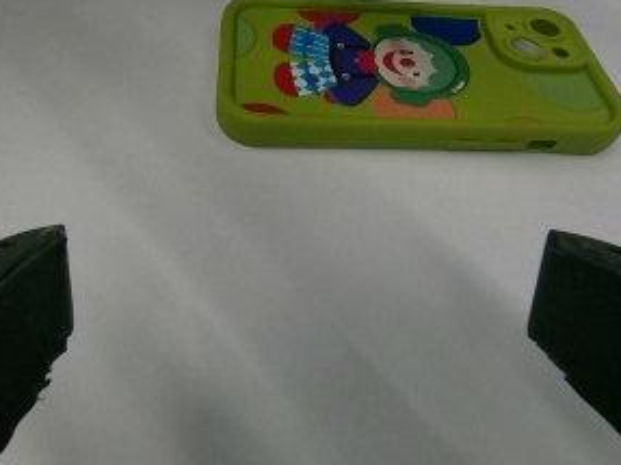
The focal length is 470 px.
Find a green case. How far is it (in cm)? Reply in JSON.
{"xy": [349, 72], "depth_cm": 17.9}
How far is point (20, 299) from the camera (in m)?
0.071
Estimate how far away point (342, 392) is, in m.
0.125
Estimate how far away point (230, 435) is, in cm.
11.9
